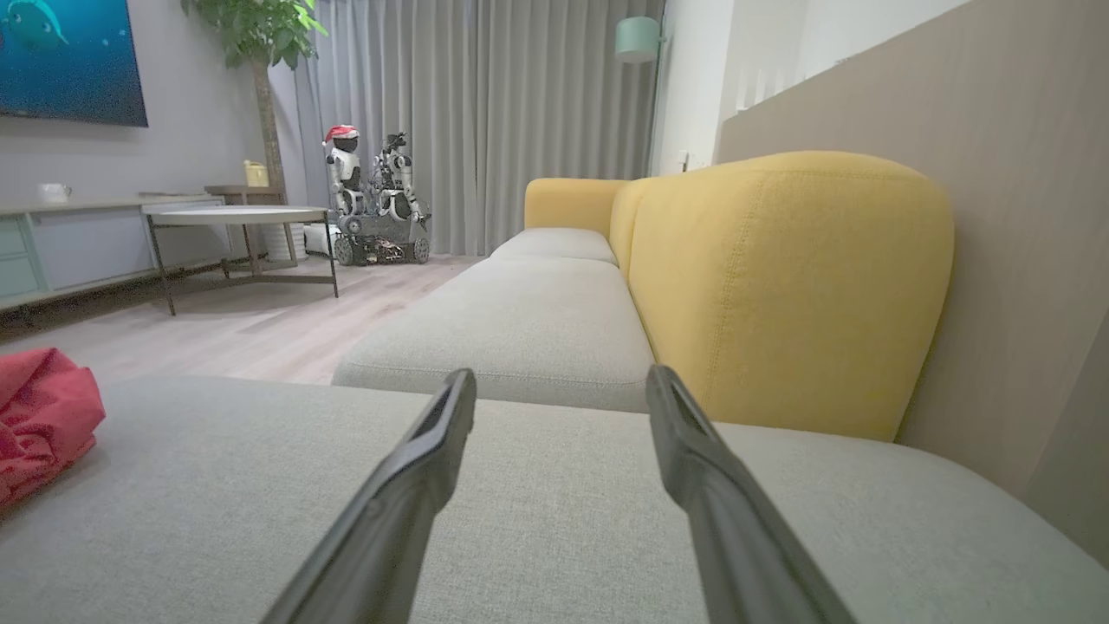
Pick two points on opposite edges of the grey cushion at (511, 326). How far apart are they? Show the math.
Physical size ~ 51.1 cm
Edge pixels: (391, 317), (645, 338)
Size in pixels = sqrt((645 - 391)**2 + (338 - 317)**2) = 255 px
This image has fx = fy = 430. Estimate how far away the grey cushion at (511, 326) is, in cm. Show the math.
Depth = focal length * physical size / size in pixels = 430 * 51.1 / 255 = 86.2 cm
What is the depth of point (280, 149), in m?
3.331
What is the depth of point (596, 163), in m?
3.582
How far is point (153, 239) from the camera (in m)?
1.834
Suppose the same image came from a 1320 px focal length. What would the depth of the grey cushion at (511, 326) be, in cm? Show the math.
Depth = focal length * physical size / size in pixels = 1320 * 51.1 / 255 = 264.5 cm
